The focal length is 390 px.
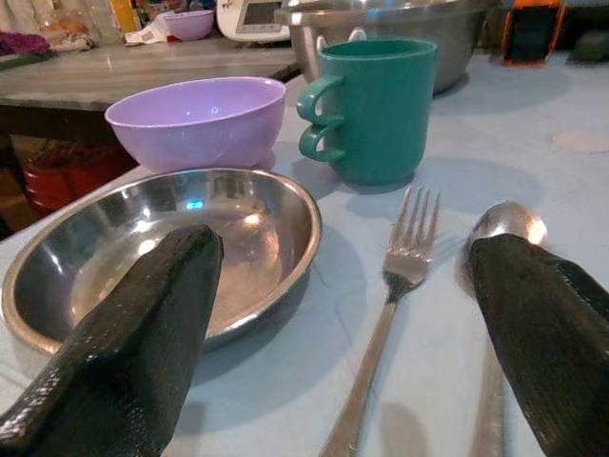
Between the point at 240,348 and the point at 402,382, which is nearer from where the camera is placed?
the point at 402,382

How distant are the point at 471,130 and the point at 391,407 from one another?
0.986 ft

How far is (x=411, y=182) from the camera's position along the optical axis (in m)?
0.290

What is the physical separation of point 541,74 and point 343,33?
282 millimetres

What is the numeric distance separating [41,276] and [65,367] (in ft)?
0.569

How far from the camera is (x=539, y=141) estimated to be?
336 mm

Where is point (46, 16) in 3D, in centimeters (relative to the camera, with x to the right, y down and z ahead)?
(-93.6, -74.1, 139.3)

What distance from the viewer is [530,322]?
2.94 inches

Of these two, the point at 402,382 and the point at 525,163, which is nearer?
the point at 402,382

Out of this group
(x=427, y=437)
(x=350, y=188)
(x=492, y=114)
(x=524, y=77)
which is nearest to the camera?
(x=427, y=437)

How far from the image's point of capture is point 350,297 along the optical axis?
0.193 meters

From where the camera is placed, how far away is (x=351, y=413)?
14.6cm

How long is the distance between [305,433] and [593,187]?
25.4 cm

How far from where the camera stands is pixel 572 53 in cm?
53.8

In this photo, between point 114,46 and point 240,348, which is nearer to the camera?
point 240,348

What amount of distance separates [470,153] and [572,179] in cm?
7.7

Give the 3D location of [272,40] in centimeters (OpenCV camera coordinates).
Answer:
(-7.1, -38.6, 81.8)

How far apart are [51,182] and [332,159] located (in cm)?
100.9

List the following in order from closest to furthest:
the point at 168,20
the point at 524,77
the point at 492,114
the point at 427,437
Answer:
the point at 427,437 → the point at 492,114 → the point at 524,77 → the point at 168,20

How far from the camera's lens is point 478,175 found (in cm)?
29.3

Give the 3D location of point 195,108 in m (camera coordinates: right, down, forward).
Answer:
(-0.102, -0.106, 0.357)

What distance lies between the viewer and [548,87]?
463 mm

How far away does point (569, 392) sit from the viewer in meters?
0.065
